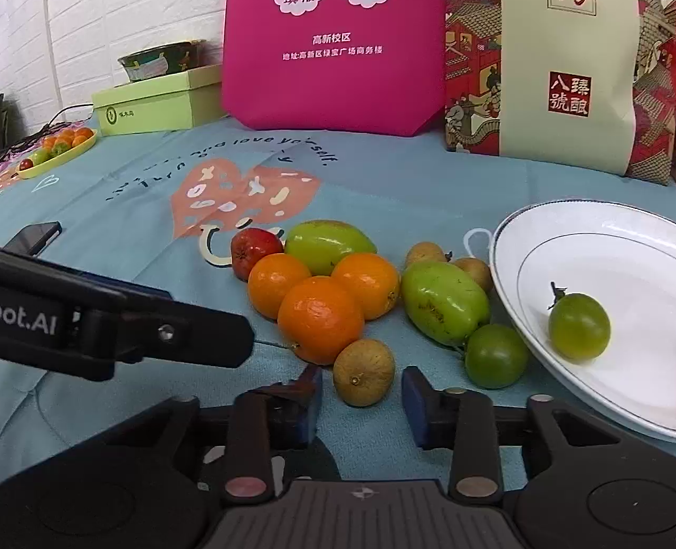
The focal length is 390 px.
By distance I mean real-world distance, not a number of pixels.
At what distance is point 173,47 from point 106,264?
0.449 meters

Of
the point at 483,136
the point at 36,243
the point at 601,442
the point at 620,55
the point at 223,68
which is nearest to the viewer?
the point at 601,442

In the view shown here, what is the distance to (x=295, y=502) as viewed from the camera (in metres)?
0.053

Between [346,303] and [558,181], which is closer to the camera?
[346,303]

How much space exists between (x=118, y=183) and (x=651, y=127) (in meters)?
0.563

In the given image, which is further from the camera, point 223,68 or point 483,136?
point 223,68

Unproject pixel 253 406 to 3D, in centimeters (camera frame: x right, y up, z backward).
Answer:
(-2.0, -3.0, -8.4)

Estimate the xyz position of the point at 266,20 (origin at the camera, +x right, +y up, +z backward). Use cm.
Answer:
(-9.3, 31.3, -40.9)

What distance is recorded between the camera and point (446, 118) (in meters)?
0.373

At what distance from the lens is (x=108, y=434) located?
6.7cm

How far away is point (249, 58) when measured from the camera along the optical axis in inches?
17.07

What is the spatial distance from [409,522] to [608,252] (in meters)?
0.249

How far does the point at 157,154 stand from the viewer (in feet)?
1.486

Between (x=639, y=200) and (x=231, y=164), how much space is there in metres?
0.385

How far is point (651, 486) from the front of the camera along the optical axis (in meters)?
0.043

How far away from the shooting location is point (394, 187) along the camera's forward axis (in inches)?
12.39

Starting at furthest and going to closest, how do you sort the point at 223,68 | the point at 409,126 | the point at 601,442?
the point at 223,68, the point at 409,126, the point at 601,442

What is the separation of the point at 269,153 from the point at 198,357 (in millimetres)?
292

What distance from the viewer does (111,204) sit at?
1.127ft

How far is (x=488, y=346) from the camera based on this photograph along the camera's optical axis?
153 mm

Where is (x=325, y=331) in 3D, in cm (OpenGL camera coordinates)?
(-0.5, -2.3, -16.1)

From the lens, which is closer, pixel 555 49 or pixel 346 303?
pixel 346 303

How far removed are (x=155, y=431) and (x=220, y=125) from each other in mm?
523
